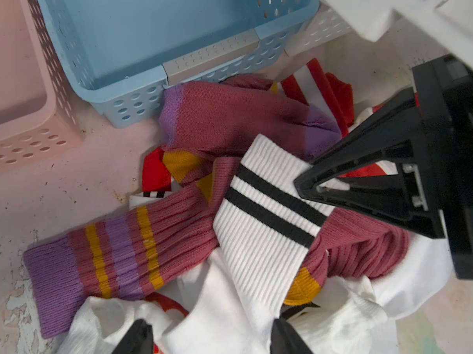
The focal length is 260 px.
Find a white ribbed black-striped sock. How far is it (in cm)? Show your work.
Pixel: (266, 224)
Edges: (216, 216), (303, 258)
Span in pixels = sqrt((303 - 216)**2 + (258 - 216)**2) = 97 px
True span ~ 7.0 cm
Depth = focal length * true span / span in pixels = 260 * 7.0 / 97 = 18.8 cm
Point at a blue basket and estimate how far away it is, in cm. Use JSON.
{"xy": [169, 2], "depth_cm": 29.7}
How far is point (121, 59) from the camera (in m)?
0.278
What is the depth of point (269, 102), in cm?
24.0
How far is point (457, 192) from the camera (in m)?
0.106
